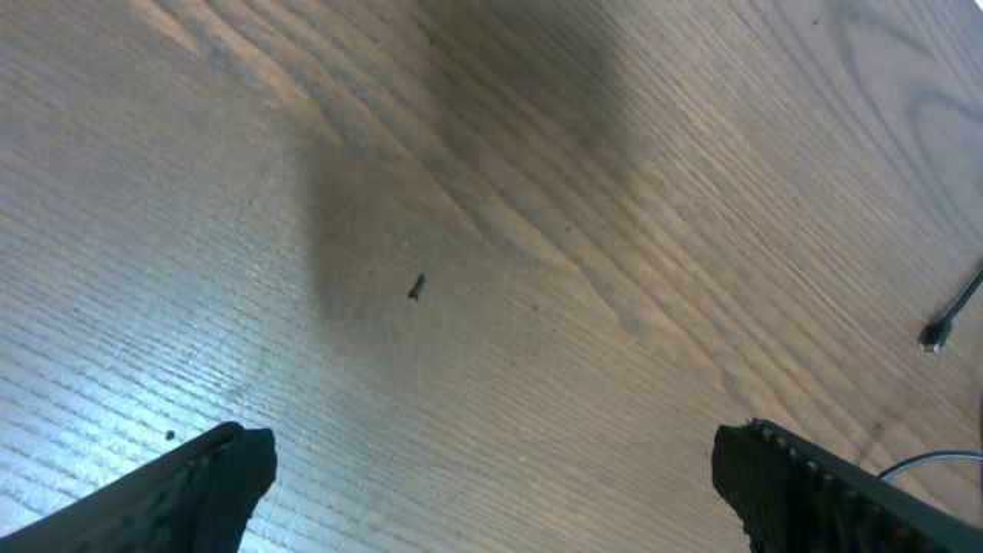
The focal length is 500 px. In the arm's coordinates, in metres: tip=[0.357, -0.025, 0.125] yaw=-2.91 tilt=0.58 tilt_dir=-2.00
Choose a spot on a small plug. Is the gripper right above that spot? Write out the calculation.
Small plug: pixel (937, 331)
Going straight down, the gripper lands at: (379, 350)
Error right in the picture: about 0.392 m
Error up in the picture: about -0.002 m
Picture right, in the arm's axes = (cos(yaw), sin(yaw)) = (cos(-2.91), sin(-2.91)) = (-0.973, -0.230)
Picture up, in the arm's axes = (-sin(yaw), cos(yaw)) = (0.230, -0.973)
Move = error right * picture right + error up * picture up = 0.392 * (-0.973, -0.230) + (-0.002) * (0.230, -0.973) = (-0.382, -0.088) m
Goal = tip + move = (0.357, -0.025) + (-0.382, -0.088) = (-0.025, -0.113) m
Distance to move = sqrt((-0.382)^2 + (-0.088)^2) = 0.392 m
Lined up (within 0.02 m)? 0.392 >= 0.02, so no
